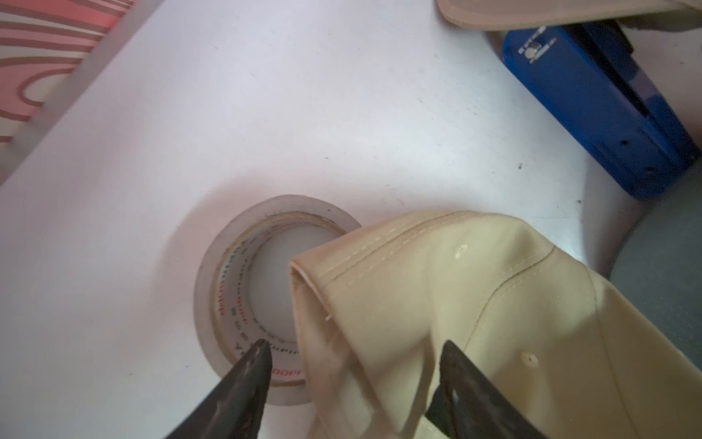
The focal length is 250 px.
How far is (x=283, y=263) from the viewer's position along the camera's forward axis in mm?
172

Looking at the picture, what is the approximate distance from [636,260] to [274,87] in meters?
0.289

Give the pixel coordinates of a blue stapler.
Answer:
(589, 106)

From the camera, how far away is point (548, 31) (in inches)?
6.70

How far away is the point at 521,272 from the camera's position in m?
0.154

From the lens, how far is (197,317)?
4.86 inches

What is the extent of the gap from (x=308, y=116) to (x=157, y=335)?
178 mm

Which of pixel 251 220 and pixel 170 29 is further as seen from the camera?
pixel 170 29

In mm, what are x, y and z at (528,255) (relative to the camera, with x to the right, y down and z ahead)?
(109, 23, 152)

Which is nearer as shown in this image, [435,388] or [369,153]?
[435,388]

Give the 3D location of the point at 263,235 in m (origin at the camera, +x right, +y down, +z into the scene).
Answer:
(-0.055, 0.011, 0.153)

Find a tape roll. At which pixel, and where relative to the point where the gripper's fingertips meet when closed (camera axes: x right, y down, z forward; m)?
(227, 296), offset (-0.071, -0.007, 0.044)

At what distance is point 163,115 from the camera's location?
0.606 ft

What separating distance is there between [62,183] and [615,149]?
407 millimetres

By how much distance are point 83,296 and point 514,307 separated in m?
0.285

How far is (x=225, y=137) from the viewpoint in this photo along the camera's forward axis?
0.185 meters

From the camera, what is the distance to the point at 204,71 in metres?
0.190

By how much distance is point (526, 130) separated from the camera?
0.194m
